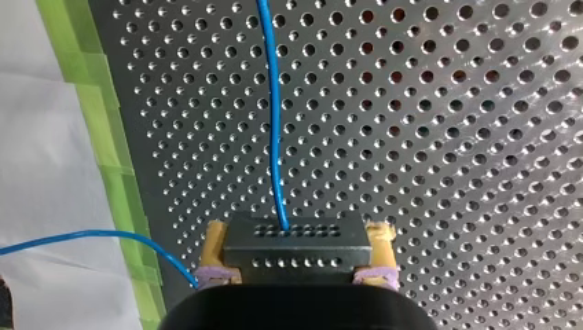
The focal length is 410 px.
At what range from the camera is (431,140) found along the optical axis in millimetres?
302

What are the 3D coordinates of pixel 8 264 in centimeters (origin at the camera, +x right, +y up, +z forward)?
(-40.0, -12.4, 58.4)

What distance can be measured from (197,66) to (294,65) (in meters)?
0.080

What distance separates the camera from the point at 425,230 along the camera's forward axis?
34.1 centimetres

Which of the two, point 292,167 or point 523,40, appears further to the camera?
point 292,167

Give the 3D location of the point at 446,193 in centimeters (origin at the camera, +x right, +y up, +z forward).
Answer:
(11.8, -1.3, 31.9)

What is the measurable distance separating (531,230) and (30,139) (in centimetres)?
46.6

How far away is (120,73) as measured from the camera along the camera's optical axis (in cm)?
34.6

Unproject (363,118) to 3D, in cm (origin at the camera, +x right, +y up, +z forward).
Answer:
(5.2, 4.3, 30.7)

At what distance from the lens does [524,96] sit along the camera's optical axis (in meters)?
0.271

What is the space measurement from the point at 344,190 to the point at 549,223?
0.504 feet

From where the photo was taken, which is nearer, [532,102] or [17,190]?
[532,102]

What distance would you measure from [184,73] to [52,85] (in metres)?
0.138

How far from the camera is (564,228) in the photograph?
0.308 metres

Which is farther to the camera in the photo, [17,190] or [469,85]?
[17,190]

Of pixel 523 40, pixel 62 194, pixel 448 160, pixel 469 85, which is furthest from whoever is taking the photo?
pixel 62 194

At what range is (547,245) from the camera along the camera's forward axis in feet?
1.044

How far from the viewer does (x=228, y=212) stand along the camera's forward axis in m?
0.393

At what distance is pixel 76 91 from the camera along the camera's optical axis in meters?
0.369

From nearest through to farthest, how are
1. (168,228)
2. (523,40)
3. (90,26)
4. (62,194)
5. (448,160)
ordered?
(523,40)
(448,160)
(90,26)
(168,228)
(62,194)

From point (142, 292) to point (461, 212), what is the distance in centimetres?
36.8

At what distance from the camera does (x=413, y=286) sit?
0.375 metres

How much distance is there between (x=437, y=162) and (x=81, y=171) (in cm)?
34.1
